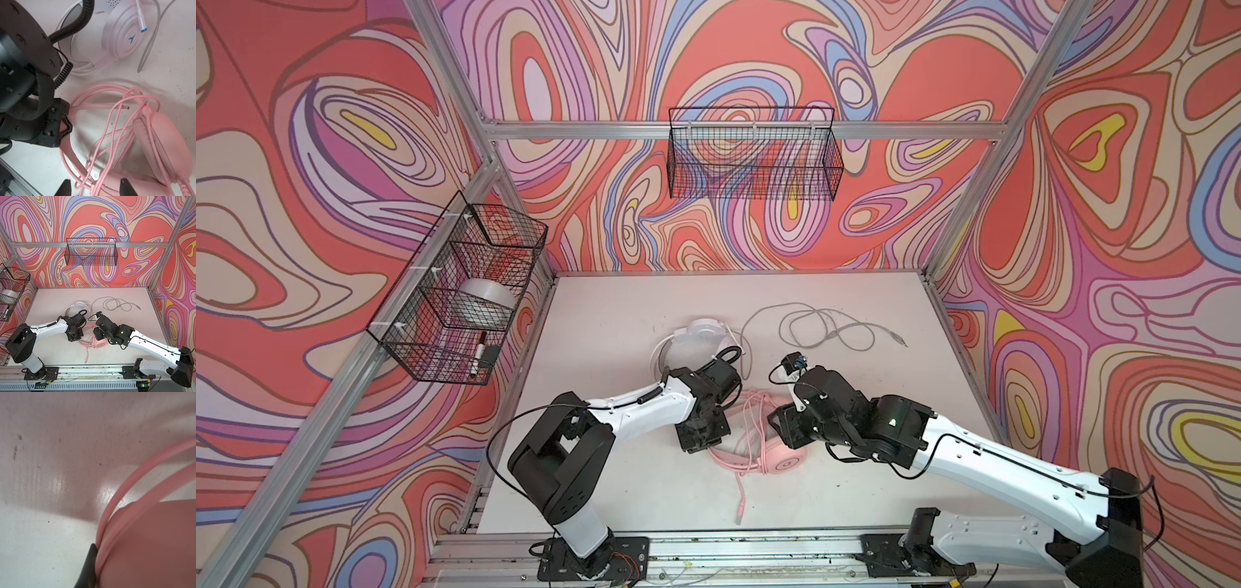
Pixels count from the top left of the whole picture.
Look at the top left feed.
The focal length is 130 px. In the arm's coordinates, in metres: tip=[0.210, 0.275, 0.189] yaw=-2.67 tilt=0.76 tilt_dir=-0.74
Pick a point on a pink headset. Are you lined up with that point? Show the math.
Pink headset: pixel (162, 149)
Going straight down, the gripper lands at: (122, 160)
Offset right in the picture ≈ 0.062 m
Offset up in the picture ≈ 0.021 m
Picture right, in the arm's axes = (cos(yaw), sin(yaw)) = (cos(-2.67), sin(-2.67)) = (-0.891, -0.454)
Picture up, in the arm's axes = (-sin(yaw), cos(yaw)) = (0.454, -0.891)
Move = offset right × picture right + offset up × picture up = 0.062 × (-0.891, -0.454) + 0.021 × (0.454, -0.891) = (-0.046, -0.047) m
New position = tip + move = (0.210, 0.275) + (-0.046, -0.047) = (0.164, 0.228) m
Distance to move = √((-0.046)² + (-0.047)²) = 0.066 m
Lined up (within 0.02 m)? 0.066 ≥ 0.02, so no
